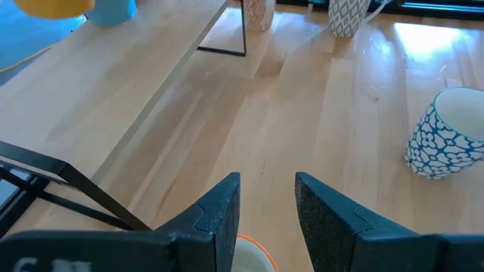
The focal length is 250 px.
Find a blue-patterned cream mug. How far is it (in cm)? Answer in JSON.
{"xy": [444, 149], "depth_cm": 28.7}
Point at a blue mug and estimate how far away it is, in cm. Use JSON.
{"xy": [113, 11], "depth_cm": 34.8}
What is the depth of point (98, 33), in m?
0.351
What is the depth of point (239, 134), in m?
0.412
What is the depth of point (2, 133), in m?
0.246
